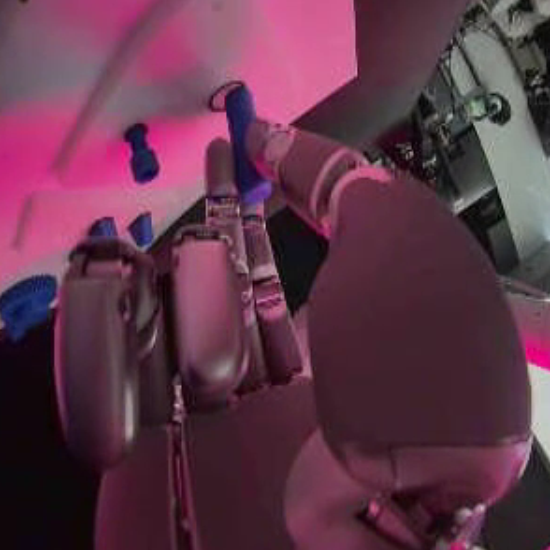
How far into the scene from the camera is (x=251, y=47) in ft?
0.335

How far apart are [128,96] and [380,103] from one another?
1.054ft

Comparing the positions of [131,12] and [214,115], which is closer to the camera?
[131,12]

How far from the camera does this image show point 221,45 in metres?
0.091

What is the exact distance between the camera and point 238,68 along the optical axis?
110 mm

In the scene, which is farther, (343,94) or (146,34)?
(343,94)

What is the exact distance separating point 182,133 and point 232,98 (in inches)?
1.36

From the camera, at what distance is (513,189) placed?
1800mm

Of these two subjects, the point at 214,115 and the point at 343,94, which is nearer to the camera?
the point at 214,115

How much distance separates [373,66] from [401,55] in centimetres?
3.8

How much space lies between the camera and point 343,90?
0.672 feet

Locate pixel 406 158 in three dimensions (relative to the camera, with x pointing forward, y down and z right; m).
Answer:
(0.538, -0.229, 0.325)

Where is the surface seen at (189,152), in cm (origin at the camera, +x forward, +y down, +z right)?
(15.6, -6.4, -5.8)

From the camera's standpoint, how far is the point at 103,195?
13.5cm

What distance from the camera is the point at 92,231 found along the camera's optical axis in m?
0.156

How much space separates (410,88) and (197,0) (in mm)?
358

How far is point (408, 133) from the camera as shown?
1.630 ft

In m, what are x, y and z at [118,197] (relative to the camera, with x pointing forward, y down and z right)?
(0.148, -0.037, -0.104)

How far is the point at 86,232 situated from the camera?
15.8 centimetres

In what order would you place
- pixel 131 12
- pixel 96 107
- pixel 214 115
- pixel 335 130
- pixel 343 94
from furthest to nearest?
pixel 335 130, pixel 343 94, pixel 214 115, pixel 96 107, pixel 131 12

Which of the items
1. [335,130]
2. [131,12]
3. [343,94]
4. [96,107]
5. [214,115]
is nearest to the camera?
[131,12]

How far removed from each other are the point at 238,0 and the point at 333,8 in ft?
0.202

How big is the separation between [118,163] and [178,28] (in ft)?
0.237
